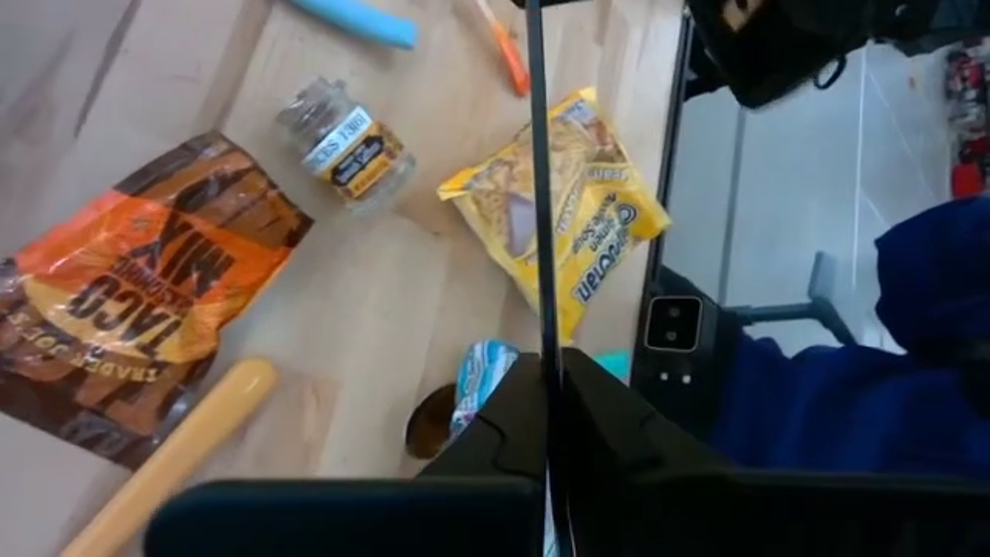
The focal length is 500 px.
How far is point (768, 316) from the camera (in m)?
0.918
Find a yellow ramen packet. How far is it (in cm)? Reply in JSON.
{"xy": [565, 201], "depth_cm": 29.5}
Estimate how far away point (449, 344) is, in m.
0.292
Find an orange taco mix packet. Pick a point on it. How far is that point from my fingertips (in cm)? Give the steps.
Where the fingertips would meet: at (545, 370), depth ≈ 11.0 cm
Orange taco mix packet: at (139, 324), depth ≈ 19.0 cm
Forward = object depth - fingertip depth = 19.0 - 11.0 = 8.0 cm
Right of the fingertips ≈ -14.8 cm
Down from the fingertips ≈ -0.3 cm
Straight-line distance = √(forward² + right² + down²) = √(8.0² + (-14.8)² + (-0.3)²) = 16.8 cm
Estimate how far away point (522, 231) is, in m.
0.287
